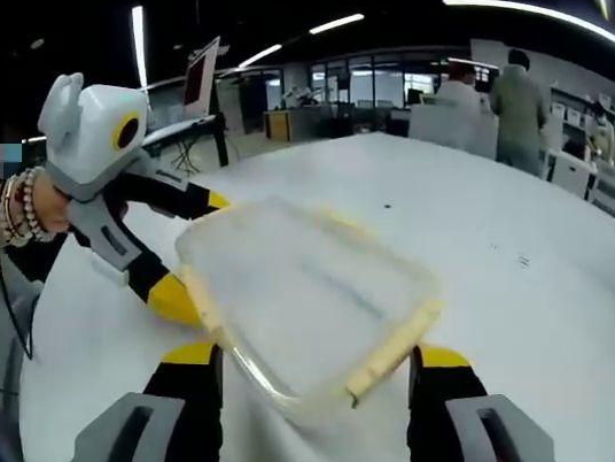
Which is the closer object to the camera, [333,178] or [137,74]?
[333,178]

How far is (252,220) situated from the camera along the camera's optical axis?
20.3 centimetres

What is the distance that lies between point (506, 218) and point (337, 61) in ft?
20.558

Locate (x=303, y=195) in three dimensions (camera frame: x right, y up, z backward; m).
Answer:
(-0.007, 0.059, -0.406)

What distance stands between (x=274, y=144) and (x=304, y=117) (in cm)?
90.7

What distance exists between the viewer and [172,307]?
130 millimetres

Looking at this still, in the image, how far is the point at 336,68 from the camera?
5.058m

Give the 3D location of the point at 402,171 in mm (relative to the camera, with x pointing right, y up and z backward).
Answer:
(206, 130, -493)

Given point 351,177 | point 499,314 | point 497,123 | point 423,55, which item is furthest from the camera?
point 423,55

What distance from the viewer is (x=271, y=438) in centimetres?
10.4

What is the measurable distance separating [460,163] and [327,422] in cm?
68.6

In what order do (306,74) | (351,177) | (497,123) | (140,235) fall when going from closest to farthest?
(140,235) < (351,177) < (497,123) < (306,74)

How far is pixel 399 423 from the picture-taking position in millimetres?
104

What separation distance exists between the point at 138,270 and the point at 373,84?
5965mm

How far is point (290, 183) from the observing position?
46.8 cm

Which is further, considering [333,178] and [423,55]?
[423,55]

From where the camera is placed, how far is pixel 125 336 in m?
0.169

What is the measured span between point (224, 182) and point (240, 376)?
0.462 m

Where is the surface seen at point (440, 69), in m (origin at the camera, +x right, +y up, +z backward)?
(2.848, 3.549, -3.844)

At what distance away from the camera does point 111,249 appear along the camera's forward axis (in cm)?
11.8

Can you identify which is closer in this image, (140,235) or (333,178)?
(140,235)

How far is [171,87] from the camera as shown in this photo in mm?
4786

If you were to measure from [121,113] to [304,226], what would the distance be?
6.65 inches
